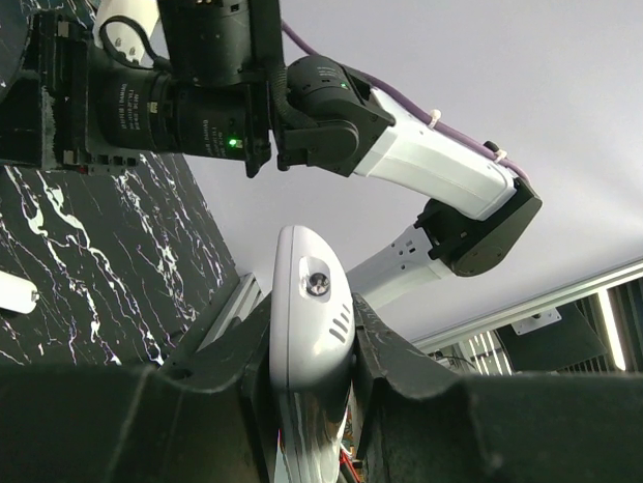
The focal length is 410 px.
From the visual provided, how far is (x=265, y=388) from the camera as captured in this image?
0.236ft

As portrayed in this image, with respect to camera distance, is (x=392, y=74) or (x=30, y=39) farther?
(x=392, y=74)

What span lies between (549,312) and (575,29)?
2.043 feet

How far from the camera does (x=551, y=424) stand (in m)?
0.031

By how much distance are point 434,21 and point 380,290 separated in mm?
558

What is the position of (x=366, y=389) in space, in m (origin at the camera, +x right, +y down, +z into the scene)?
(0.007, 0.025, 0.067)

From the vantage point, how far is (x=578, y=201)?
83.9 centimetres

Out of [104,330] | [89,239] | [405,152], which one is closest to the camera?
[405,152]

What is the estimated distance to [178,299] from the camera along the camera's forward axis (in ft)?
1.722

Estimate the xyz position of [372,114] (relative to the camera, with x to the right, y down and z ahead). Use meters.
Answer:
(0.036, -0.090, 0.288)

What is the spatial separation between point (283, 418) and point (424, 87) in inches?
31.63

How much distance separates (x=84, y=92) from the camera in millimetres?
261

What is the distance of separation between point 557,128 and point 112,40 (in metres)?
0.810

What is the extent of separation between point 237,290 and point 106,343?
0.407m

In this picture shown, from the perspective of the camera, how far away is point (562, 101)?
78.7 cm

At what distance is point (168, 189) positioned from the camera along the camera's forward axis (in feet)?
2.057

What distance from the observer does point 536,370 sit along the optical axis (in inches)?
37.80

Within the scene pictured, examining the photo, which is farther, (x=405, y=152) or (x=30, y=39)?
(x=405, y=152)

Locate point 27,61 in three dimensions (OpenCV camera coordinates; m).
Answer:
(-0.189, -0.116, 0.258)

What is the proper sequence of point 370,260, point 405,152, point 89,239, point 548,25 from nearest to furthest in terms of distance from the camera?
1. point 405,152
2. point 89,239
3. point 370,260
4. point 548,25

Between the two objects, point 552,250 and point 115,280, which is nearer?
point 115,280

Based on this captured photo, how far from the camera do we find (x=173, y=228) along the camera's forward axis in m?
0.593

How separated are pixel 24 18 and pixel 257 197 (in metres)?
0.469
